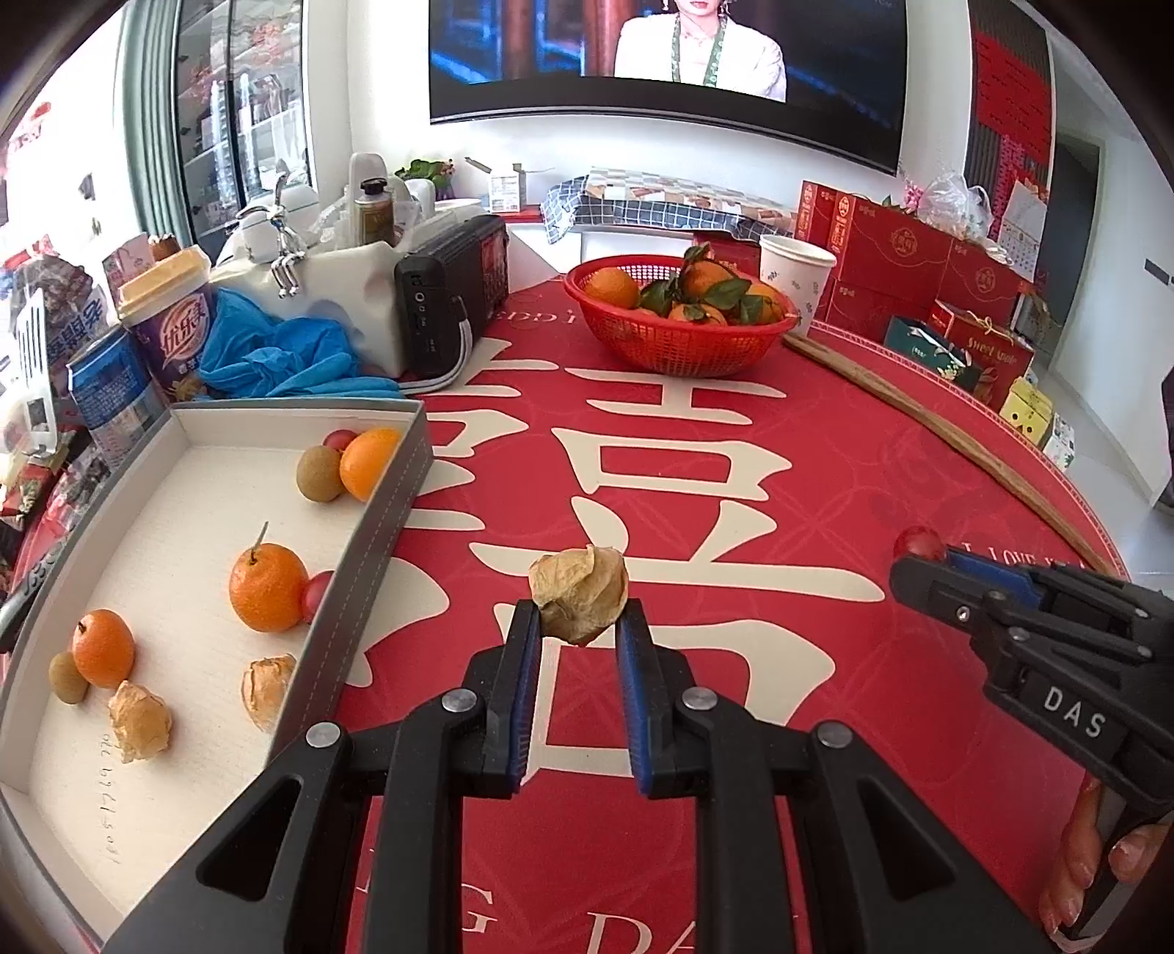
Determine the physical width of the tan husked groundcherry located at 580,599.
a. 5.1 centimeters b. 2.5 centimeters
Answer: b
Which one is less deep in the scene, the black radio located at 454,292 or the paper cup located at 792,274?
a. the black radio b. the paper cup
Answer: a
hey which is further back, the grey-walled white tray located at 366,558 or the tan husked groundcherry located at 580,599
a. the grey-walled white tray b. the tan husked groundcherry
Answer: a
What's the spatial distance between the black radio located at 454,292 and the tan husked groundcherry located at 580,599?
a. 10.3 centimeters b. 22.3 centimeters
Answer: b
